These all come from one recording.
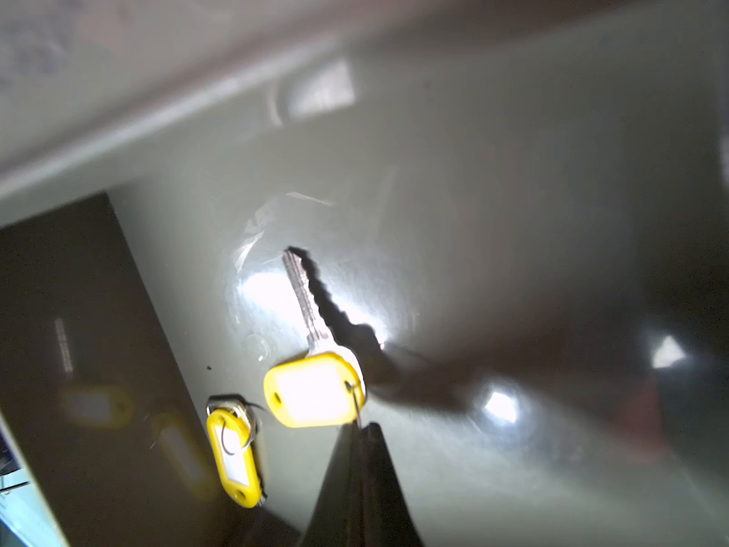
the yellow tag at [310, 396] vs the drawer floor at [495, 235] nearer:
drawer floor
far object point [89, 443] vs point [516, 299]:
point [89, 443]
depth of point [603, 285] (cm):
7.7
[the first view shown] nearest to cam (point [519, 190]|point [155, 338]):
point [519, 190]
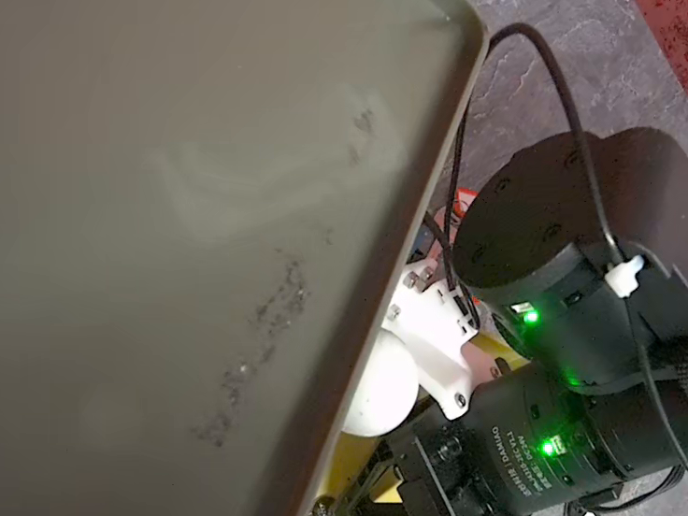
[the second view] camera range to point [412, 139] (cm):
17.1
